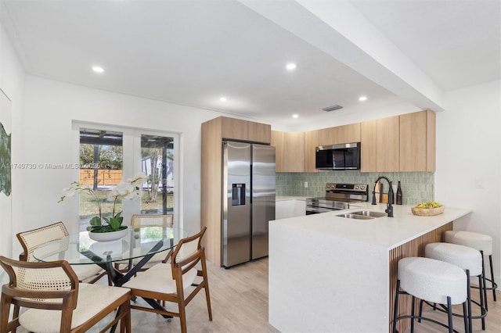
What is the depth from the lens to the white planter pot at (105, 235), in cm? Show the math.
Edges: (88, 235), (128, 232)
Real size across the line of sight ≈ 33.1 cm
Size in pixels = √((128 - 88)² + (235 - 232)²) = 40 px
Focal length ≈ 250 px
Depth = focal length × real size / size in pixels = 250 × 33.1 / 40 = 206.9 cm
